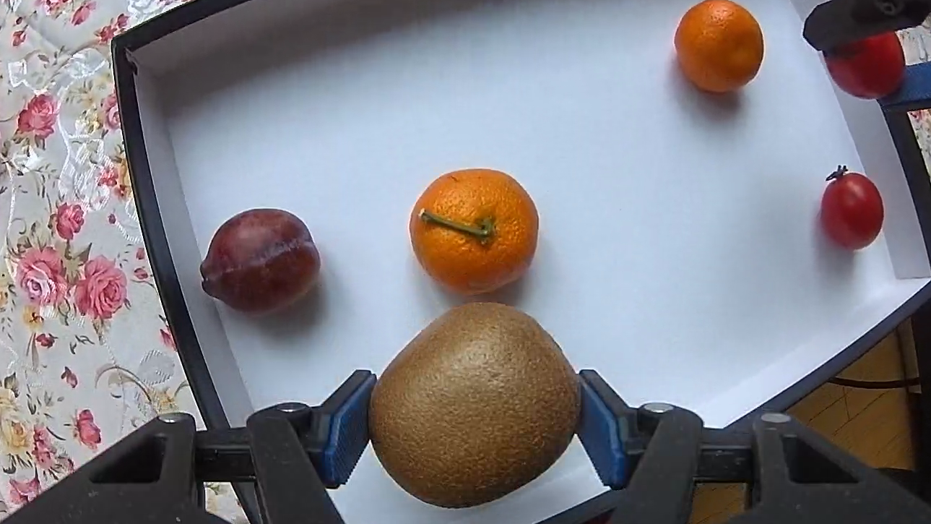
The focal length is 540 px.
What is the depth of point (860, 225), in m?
0.205
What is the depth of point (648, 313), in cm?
21.1
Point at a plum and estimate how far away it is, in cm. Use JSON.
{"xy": [263, 259], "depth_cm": 16.4}
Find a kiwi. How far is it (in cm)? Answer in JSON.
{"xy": [475, 406], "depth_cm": 11.8}
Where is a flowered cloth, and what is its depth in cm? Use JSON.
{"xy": [34, 348], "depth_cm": 17.1}
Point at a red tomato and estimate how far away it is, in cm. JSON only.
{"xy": [849, 214], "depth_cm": 20.6}
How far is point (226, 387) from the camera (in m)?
0.168
